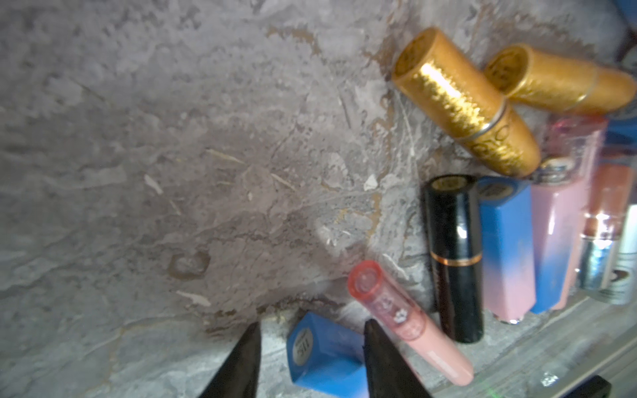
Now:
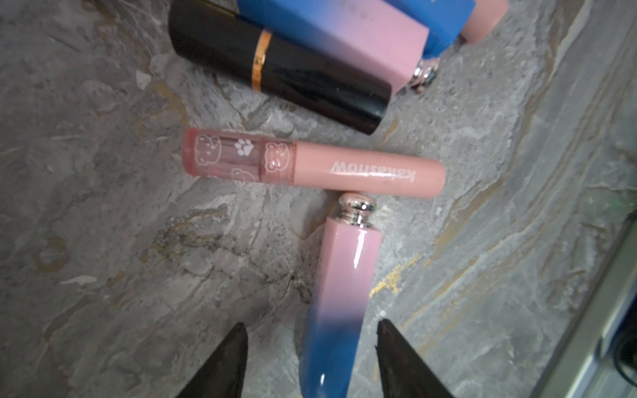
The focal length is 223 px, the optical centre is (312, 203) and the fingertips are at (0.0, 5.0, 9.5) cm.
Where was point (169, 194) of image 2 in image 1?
[317, 275]
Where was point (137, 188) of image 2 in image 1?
[299, 257]
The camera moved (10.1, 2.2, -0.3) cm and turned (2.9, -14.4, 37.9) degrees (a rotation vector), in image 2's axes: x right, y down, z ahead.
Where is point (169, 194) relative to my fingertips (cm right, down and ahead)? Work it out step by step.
Match in image 1: (317, 275)
Lens distortion: small
Corrected for the turn = (317, 275) rotated by (-2.9, 14.4, -37.9) degrees = (423, 253)
Shift in x = 423 - 169 = 254 px
Pixels from centre = 423 - 312 = 111 px
Depth = (focal length × move right - pixels from centre × move ahead) / shift = (223 × 10.1 - 111 × (-0.3)) / 254 = (2252.3 - (-33.3)) / 254 = 2285.6 / 254 = 9.0 cm
Right of the camera = (x - centre x) × depth / focal length = (169 - 312) × 9.0 / 223 = -5.8 cm
Down from the camera = (y - centre y) × depth / focal length = (194 - 203) × 9.0 / 223 = -0.4 cm
From the fingertips = (right, down, depth) - fingertips = (-5.8, -0.4, 9.0) - (0.0, 5.0, 9.5) = (-5.8, -5.4, -0.5) cm
Between the fingers? no
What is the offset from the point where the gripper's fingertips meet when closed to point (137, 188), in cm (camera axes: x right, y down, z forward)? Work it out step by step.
Match in image 1: (299, 257)
Lens distortion: small
Corrected for the turn = (299, 257) rotated by (-2.9, 14.4, -37.9) degrees = (394, 248)
Shift in x = 394 - 137 = 257 px
Pixels from centre = 394 - 312 = 82 px
Depth = (focal length × move right - pixels from centre × move ahead) / shift = (223 × 10.1 - 82 × (-0.3)) / 257 = (2252.3 - (-24.6)) / 257 = 2276.9 / 257 = 8.9 cm
Right of the camera = (x - centre x) × depth / focal length = (137 - 312) × 8.9 / 223 = -7.0 cm
Down from the camera = (y - centre y) × depth / focal length = (188 - 203) × 8.9 / 223 = -0.6 cm
From the fingertips = (right, down, depth) - fingertips = (-7.0, -0.6, 8.9) - (0.0, 5.0, 9.5) = (-7.0, -5.6, -0.6) cm
Between the fingers? no
